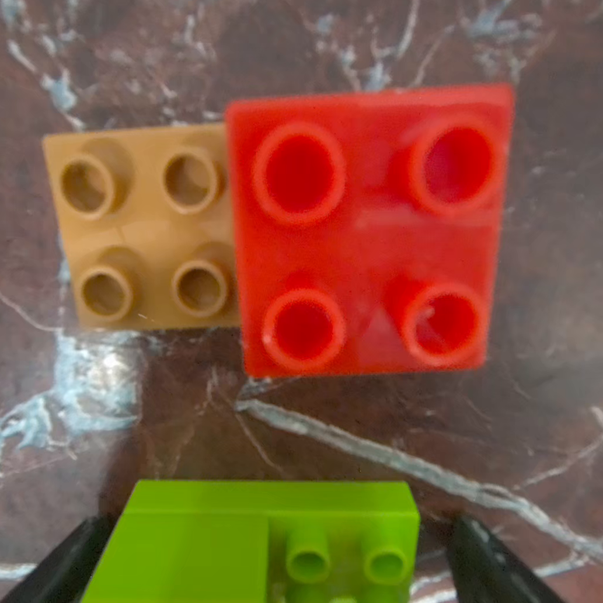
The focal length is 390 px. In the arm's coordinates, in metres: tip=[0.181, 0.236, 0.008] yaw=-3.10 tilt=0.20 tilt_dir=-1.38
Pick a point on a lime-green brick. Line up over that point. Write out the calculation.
Lime-green brick: at (198, 551)
Where the gripper would land: (279, 537)
Gap right in the picture ≈ -0.016 m
Gap up in the picture ≈ 0.012 m (measured in the arm's xy plane; from this camera angle, the point appears below the landing spot)
Picture right, in the arm's axes = (cos(yaw), sin(yaw)) = (cos(-3.10), sin(-3.10)) = (-0.999, -0.042)
Picture up, in the arm's axes = (-sin(yaw), cos(yaw)) = (0.042, -0.999)
Move = gap right × picture right + gap up × picture up = -0.016 × (-0.999, -0.042) + 0.012 × (0.042, -0.999) = (0.016, -0.011) m
Goal = tip + move = (0.181, 0.236) + (0.016, -0.011) = (0.197, 0.225) m
Distance to move = √(0.016² + (-0.011)²) = 0.019 m
Lined up to begin with (within 0.02 m)? 0.019 < 0.02, so yes
